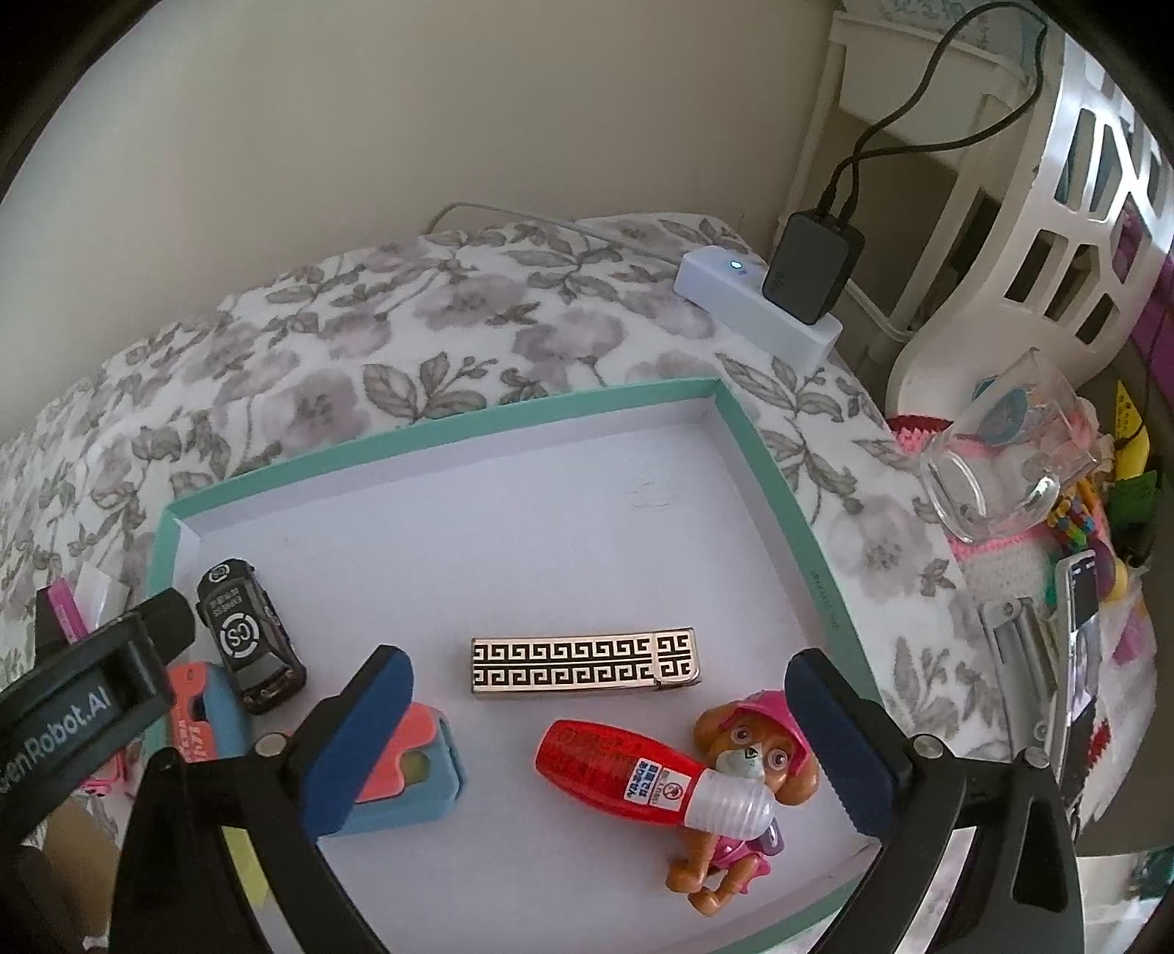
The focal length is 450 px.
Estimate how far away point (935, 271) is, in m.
0.238
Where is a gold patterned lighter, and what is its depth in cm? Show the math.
Position in the image: (584, 661)
Opposite edges: (583, 636), (586, 691)
Size in the image = √((586 − 583)² + (691 − 636)²) = 55 px
Actual size ≈ 1.9 cm
Depth = focal length × actual size / size in the image = 450 × 1.9 / 55 = 15.5 cm
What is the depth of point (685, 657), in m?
0.155
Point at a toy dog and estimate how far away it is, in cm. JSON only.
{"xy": [723, 739], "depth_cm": 13.3}
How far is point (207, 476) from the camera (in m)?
0.197
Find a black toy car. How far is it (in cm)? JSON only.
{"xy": [246, 635], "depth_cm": 12.9}
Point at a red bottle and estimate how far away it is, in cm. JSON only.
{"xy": [632, 764], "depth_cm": 12.1}
